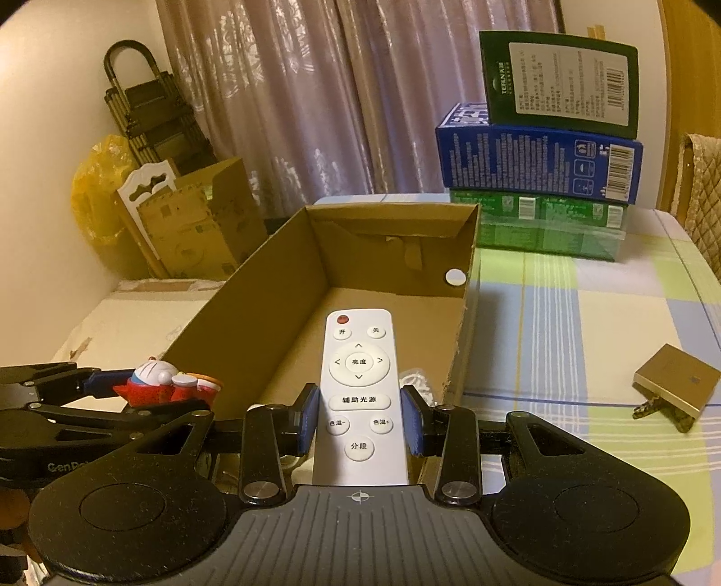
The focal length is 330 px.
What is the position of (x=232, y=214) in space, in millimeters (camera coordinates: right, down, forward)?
(-453, -348, 1111)

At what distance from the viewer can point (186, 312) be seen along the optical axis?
1.035 metres

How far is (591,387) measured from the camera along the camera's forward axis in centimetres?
27.4

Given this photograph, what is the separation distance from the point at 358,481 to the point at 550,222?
16.95 inches

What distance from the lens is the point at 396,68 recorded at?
109.8 centimetres

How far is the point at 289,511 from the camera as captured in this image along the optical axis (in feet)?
0.170

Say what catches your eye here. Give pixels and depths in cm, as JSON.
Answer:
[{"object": "flat white remote", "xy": [359, 392], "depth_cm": 14.0}]

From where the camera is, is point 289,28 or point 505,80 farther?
point 289,28

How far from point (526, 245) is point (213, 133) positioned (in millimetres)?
1801

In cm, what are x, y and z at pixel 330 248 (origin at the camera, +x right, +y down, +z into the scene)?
(-3.7, -8.2, 42.9)

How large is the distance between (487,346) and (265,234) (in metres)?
1.165

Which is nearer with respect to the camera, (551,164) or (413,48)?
(551,164)

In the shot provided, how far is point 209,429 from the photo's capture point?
3.20 inches

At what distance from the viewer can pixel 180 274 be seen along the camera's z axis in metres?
1.236

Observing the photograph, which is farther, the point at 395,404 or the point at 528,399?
the point at 528,399

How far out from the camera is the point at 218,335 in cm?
29.3

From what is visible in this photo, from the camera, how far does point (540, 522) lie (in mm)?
44

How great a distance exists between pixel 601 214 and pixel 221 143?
185.9 cm
